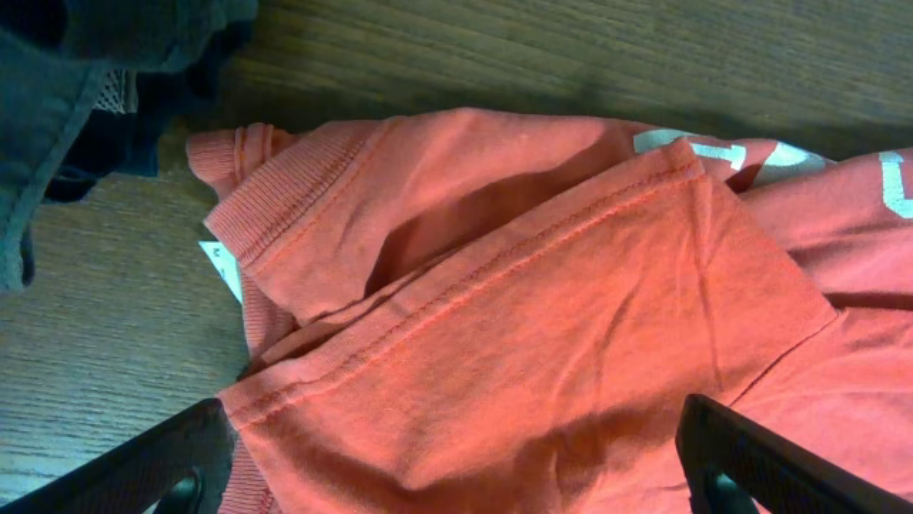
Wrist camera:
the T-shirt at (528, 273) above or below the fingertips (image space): Above.
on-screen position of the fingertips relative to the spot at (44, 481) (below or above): Above.
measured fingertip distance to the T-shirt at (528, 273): 0.073 m.
